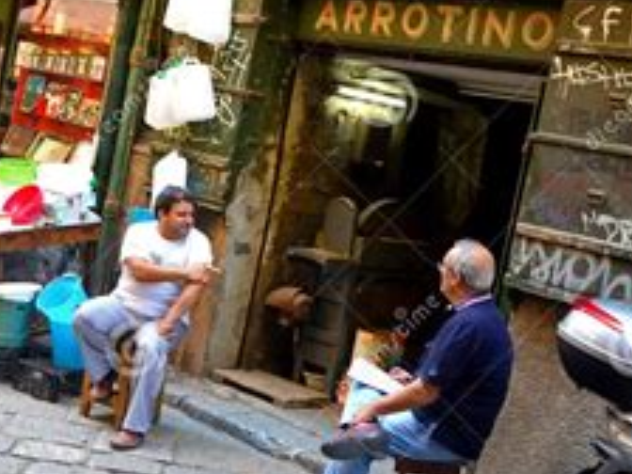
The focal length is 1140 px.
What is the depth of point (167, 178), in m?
7.691
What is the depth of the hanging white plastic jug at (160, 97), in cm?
763.7
